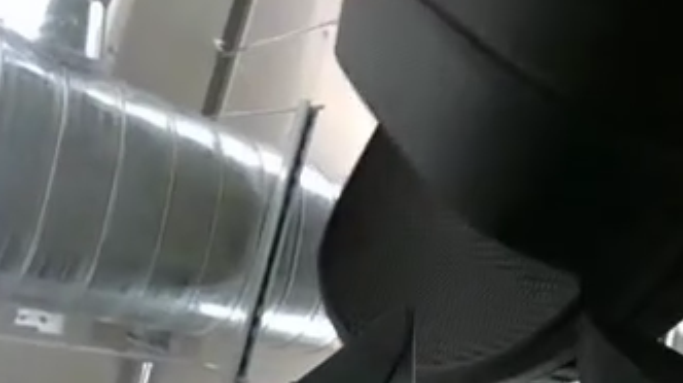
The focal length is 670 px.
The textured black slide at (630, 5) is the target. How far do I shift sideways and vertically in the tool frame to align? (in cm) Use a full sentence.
It's 2 centimetres to the right and 5 centimetres up in the gripper's frame.

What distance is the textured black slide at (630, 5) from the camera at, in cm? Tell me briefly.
Around 10 centimetres.

